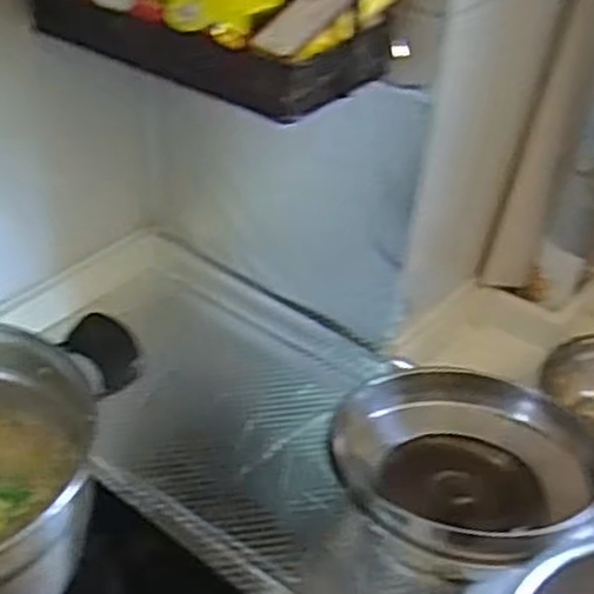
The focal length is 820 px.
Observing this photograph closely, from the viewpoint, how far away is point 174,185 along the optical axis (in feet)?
3.88

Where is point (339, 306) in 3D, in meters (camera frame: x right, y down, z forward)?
(0.051, 0.014, 1.064)

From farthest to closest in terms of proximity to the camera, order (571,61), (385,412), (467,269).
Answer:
(467,269)
(571,61)
(385,412)

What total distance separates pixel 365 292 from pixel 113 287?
1.385ft

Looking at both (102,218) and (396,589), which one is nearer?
(396,589)

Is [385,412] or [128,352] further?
[385,412]

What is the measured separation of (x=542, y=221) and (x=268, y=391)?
0.42 metres

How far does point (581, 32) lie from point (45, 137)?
25.94 inches

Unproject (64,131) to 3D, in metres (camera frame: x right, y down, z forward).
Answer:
(-0.311, -0.219, 1.085)

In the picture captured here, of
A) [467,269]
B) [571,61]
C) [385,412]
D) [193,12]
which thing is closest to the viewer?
[193,12]

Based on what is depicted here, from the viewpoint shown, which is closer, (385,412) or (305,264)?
(385,412)

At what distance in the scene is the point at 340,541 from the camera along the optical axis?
0.88 meters

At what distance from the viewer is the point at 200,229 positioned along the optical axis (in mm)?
1183

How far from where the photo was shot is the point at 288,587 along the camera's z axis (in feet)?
2.61

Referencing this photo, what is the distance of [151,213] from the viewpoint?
1224 millimetres

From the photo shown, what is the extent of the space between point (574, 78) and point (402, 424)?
46.5cm

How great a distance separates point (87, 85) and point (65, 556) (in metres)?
0.66

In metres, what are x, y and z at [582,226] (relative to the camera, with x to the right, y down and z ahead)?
(0.353, -0.084, 1.099)

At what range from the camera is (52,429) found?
2.274 feet

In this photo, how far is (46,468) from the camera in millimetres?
685

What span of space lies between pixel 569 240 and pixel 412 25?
43.7cm

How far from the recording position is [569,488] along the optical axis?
2.847 feet

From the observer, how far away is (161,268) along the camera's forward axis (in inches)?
48.40
